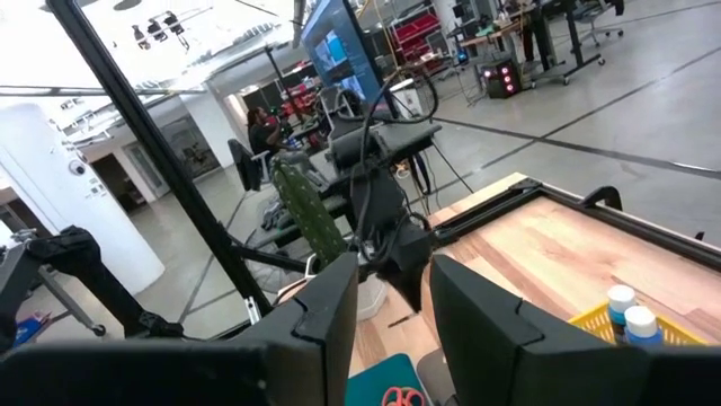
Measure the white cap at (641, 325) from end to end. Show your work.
Physical size ≈ 3.3 cm
Edges: (641, 306), (641, 336)
Size in pixels = 336 - 306 = 30 px
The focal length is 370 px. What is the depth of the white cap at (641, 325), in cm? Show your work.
Distance from the camera = focal length * physical size / size in pixels = 370 * 3.3 / 30 = 40.7 cm
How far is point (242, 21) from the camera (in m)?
4.88
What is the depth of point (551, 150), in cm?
314.6
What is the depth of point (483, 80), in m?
5.32
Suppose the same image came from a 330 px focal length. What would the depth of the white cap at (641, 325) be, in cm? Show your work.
Distance from the camera = focal length * physical size / size in pixels = 330 * 3.3 / 30 = 36.3 cm
